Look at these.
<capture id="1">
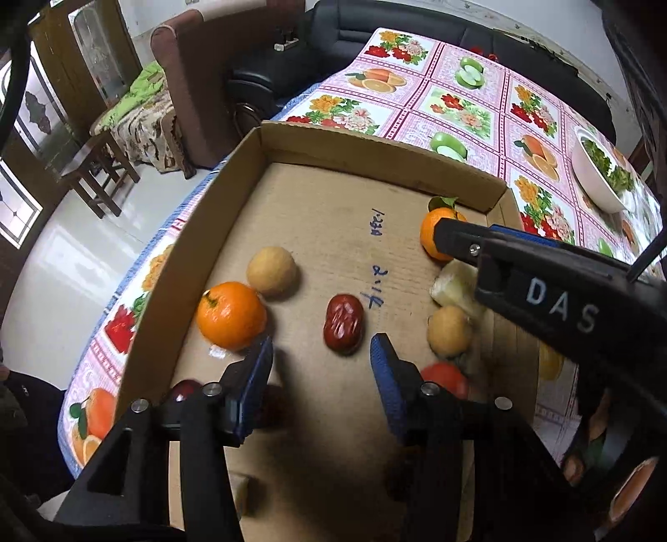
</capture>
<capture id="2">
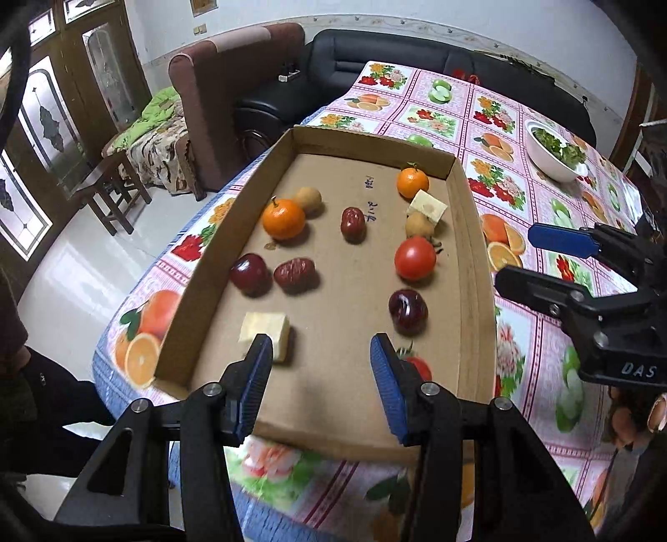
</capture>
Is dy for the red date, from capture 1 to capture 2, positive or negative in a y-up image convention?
positive
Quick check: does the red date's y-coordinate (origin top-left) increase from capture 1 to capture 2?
no
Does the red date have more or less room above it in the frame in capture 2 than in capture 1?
less
